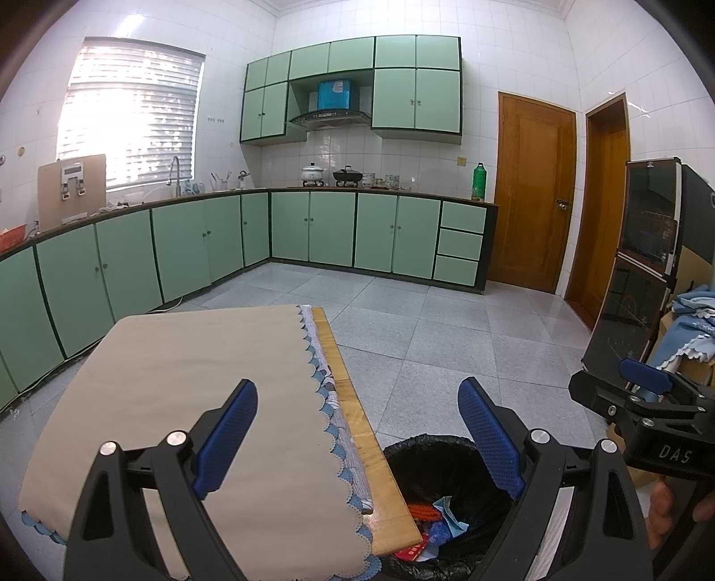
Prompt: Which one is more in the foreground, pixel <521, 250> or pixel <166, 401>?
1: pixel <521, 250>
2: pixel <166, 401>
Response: 2

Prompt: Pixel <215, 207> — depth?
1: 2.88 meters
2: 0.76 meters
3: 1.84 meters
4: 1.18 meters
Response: 3

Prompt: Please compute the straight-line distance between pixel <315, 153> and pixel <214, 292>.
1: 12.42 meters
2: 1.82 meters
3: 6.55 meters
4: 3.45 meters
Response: 2

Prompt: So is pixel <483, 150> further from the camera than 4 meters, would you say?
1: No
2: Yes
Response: 1

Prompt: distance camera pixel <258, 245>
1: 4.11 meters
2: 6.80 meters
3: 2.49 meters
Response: 3

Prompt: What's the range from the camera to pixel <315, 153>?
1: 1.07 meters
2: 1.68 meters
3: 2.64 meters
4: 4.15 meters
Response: 3

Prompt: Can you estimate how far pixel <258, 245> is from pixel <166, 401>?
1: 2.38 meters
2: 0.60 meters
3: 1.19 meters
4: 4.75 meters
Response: 1

